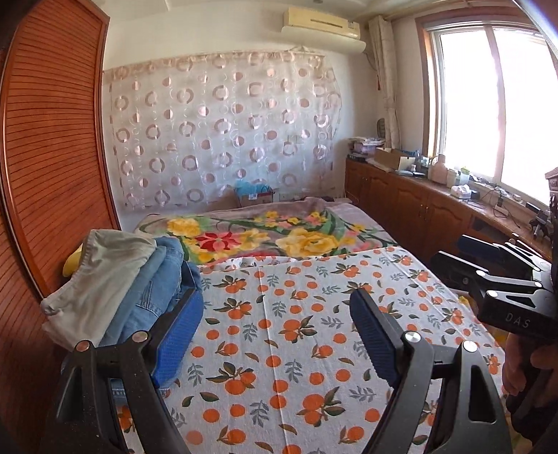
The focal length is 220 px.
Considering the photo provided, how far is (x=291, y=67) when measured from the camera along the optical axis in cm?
170.3

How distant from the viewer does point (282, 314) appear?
35.2 centimetres

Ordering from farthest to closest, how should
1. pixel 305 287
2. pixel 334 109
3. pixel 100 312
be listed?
pixel 334 109 → pixel 305 287 → pixel 100 312

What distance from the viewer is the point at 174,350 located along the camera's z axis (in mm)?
75

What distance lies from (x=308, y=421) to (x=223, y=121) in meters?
2.049

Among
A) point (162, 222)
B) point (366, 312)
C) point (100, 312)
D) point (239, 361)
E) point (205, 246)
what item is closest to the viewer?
point (366, 312)

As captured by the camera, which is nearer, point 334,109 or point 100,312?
point 100,312

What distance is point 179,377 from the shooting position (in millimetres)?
233

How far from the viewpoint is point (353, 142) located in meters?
2.130

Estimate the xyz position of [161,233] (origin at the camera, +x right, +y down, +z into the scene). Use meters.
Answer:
(-0.641, 0.029, 1.095)

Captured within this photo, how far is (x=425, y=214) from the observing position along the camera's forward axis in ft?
4.418

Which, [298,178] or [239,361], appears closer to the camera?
[239,361]

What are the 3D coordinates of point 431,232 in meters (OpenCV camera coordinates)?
(1.078, 0.028, 1.306)

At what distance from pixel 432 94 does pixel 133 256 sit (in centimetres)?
229.6

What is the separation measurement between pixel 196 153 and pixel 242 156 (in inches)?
16.93

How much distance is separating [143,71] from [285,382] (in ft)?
7.584

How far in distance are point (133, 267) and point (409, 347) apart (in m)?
0.322

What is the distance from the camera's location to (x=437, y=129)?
1485 mm

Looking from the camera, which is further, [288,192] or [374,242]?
[288,192]

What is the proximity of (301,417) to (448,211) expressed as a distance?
1478 mm

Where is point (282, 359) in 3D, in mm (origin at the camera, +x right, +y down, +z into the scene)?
(6, 185, 272)

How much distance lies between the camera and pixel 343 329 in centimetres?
31.8

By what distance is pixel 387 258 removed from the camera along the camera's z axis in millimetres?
489
